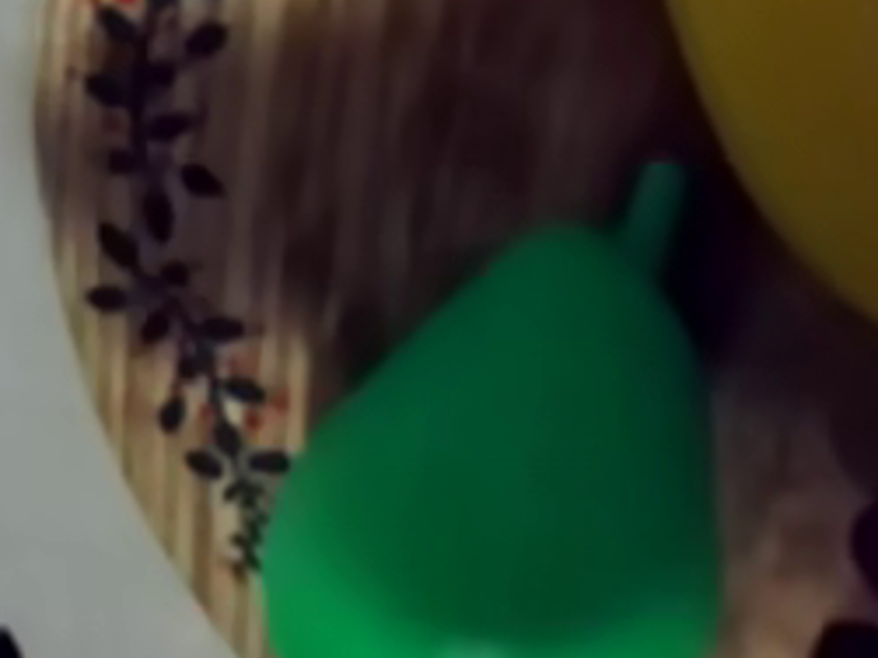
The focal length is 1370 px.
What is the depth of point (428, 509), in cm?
17.5
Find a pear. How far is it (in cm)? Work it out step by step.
Position in the image: (498, 533)
Opposite edges: (262, 527), (713, 467)
Apparent span = sqrt((713 - 262)^2 + (527 - 467)^2) = 455 px
Real span ≈ 6.3 cm
Depth = focal length * real span / apparent span = 1370 * 6.3 / 455 = 19.0 cm
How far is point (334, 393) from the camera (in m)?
0.23
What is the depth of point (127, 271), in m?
0.23
